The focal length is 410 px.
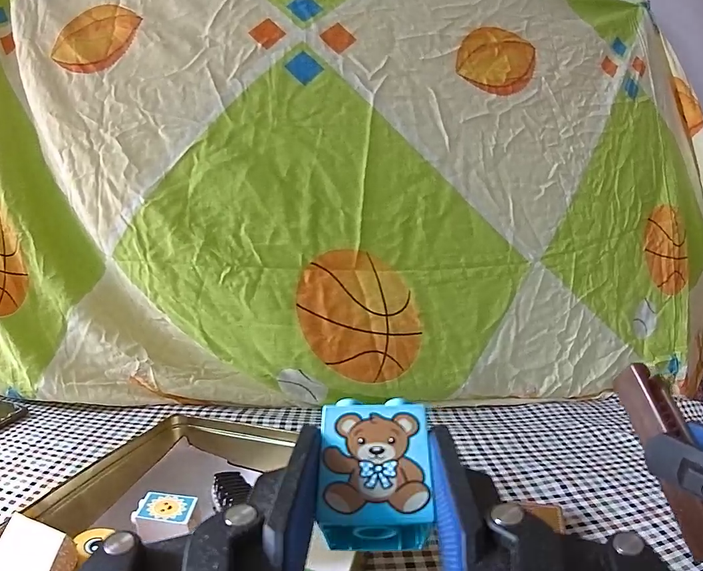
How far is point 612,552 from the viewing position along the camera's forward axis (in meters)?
0.054

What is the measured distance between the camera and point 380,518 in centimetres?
9.4

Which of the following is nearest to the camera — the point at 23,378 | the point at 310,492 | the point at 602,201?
the point at 310,492

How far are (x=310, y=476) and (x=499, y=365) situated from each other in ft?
1.567

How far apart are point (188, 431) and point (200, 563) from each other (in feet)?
1.058

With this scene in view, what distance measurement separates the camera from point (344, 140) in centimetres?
47.1

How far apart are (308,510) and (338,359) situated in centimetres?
39.5

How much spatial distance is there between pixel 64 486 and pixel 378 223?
41.6 cm

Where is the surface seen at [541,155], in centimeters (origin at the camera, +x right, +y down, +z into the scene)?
(26.6, -19.3, 51.6)

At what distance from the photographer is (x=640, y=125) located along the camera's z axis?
54.6 cm

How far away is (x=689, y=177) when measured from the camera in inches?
22.73

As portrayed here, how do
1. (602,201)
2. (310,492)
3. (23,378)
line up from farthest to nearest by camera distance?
(602,201)
(23,378)
(310,492)

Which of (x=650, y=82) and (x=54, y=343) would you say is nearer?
(x=54, y=343)

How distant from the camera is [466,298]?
50.5cm

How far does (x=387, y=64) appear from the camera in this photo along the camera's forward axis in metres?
0.475

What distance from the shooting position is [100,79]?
0.409 metres

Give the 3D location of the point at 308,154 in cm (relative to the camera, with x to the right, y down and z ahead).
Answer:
(-5.1, -15.6, 46.5)

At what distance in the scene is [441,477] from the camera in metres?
0.091

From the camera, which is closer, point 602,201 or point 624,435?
point 624,435

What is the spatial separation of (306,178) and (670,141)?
0.676 meters

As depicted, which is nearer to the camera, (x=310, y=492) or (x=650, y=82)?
(x=310, y=492)

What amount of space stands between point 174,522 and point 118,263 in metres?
0.349

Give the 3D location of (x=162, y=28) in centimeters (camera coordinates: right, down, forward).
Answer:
(-25.2, -34.9, 42.1)
